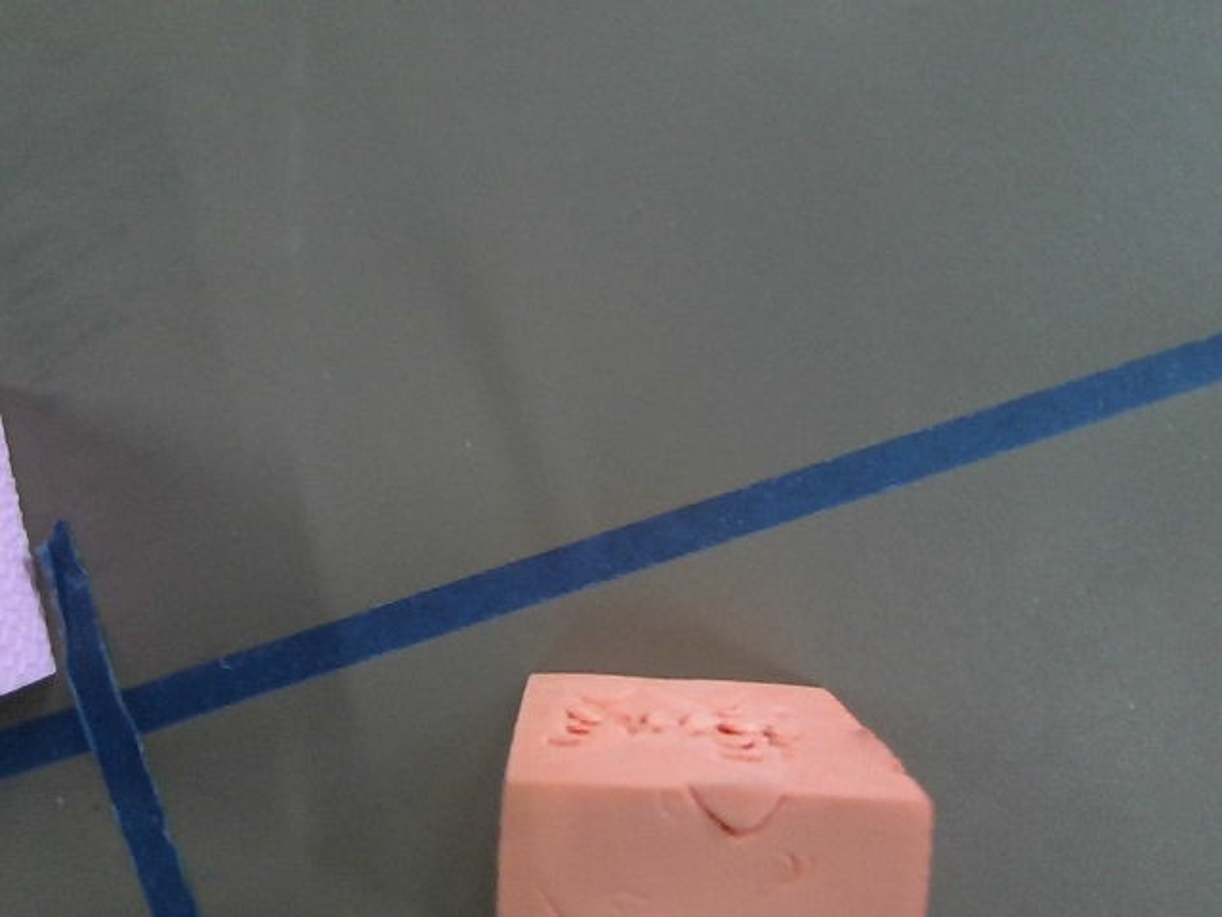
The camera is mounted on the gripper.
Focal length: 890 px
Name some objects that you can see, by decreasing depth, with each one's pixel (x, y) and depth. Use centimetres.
purple foam block: [25, 656], 17.1 cm
orange foam block: [623, 797], 12.4 cm

